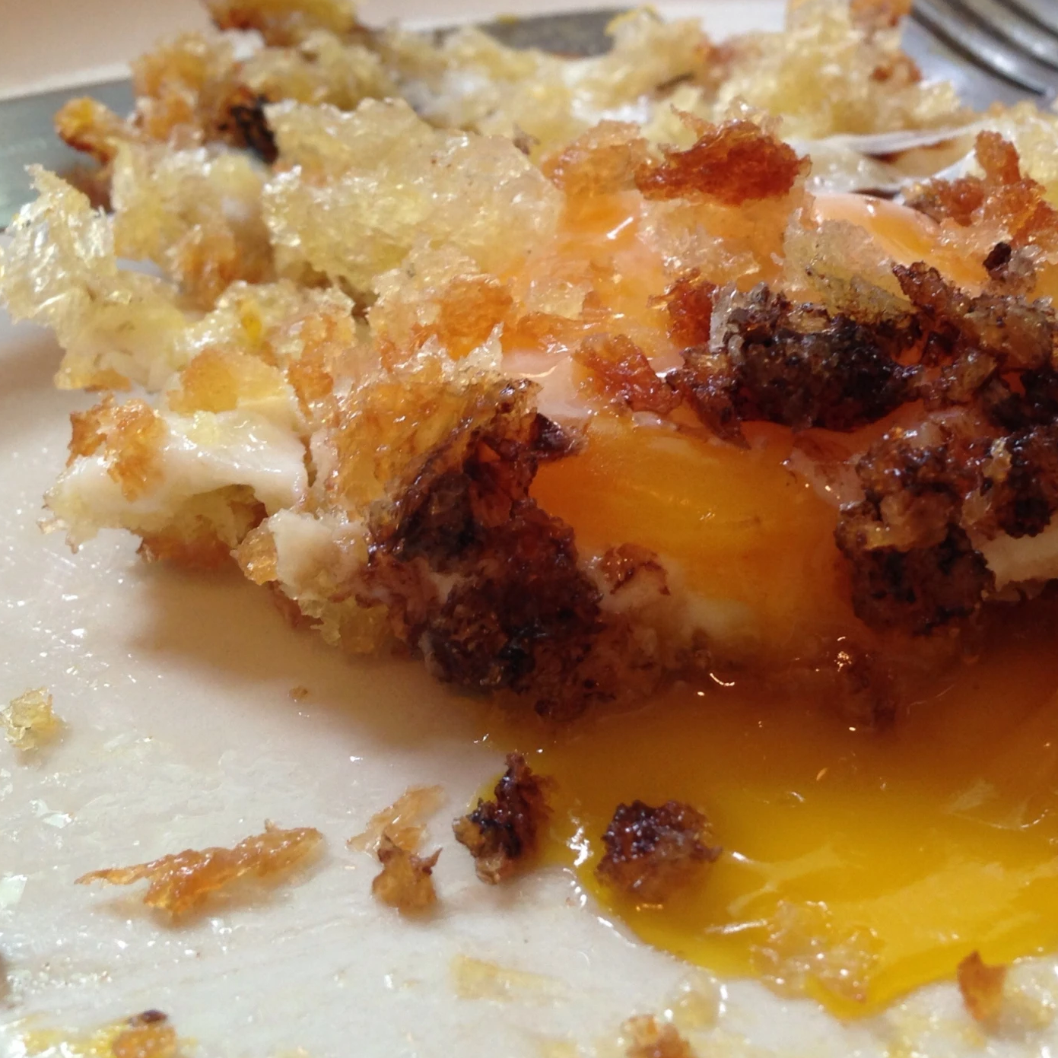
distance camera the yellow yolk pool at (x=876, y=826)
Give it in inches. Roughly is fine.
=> 6 in
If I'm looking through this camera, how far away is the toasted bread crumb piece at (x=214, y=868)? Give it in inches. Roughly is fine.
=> 6 in
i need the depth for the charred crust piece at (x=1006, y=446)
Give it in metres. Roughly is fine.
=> 0.15 m
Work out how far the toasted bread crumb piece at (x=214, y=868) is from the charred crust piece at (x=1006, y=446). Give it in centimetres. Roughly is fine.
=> 6 cm
